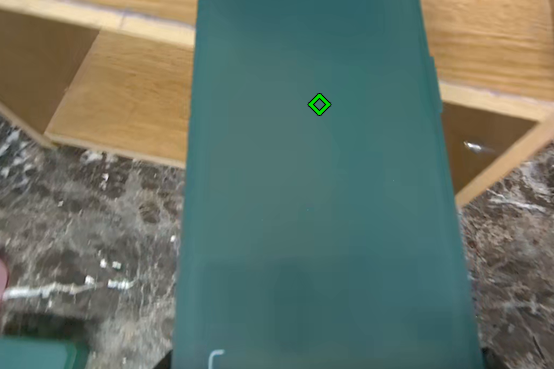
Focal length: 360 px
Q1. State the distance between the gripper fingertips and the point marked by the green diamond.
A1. approximately 6.4 cm

